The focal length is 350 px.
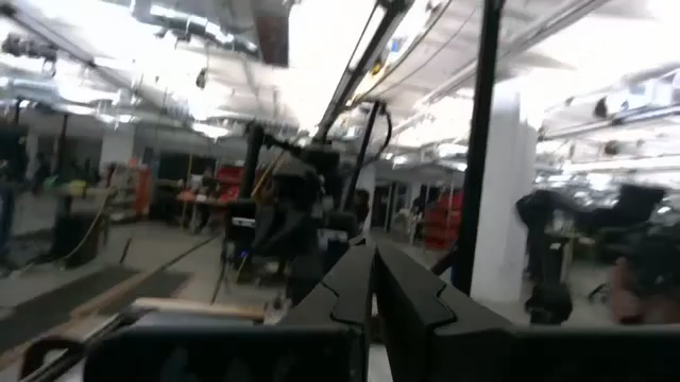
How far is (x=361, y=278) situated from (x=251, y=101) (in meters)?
5.043

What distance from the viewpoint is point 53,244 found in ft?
9.585

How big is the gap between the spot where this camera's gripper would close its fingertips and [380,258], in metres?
0.018

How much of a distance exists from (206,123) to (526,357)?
511.5 centimetres

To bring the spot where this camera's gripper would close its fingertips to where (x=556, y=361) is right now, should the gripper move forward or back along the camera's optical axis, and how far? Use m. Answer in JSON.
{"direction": "back", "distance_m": 0.074}

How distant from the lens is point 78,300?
7.027ft

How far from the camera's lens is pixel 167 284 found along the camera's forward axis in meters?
2.601

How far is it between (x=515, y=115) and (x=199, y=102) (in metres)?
3.900

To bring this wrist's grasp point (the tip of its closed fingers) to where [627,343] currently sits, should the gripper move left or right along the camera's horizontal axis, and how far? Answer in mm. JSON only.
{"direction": "right", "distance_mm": 19}

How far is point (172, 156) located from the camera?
14.986ft

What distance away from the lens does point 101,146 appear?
13.955 ft

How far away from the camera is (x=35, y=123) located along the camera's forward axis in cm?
366.9

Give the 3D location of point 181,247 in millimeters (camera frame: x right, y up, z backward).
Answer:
(-1655, -551, -3500)

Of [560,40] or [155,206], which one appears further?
[155,206]

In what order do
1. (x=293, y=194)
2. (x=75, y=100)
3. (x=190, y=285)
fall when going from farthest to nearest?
(x=75, y=100)
(x=190, y=285)
(x=293, y=194)

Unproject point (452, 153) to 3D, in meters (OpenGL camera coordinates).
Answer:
(1.439, 0.536, -4.538)

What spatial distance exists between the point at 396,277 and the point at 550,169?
4998 mm

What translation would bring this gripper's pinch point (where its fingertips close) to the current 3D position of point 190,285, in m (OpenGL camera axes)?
(-1.193, -0.697, -2.547)

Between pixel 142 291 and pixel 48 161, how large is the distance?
2.667 metres

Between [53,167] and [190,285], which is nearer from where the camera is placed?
[190,285]

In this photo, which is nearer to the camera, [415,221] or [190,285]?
[190,285]

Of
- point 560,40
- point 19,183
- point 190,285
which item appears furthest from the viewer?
point 19,183

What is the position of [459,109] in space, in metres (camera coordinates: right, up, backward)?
(1.514, 1.095, -4.462)

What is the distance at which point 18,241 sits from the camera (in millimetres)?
2854

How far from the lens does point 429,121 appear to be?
14.786 ft

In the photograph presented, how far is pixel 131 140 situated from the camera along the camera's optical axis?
4.432 meters

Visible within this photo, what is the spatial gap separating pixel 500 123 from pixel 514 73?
685 mm
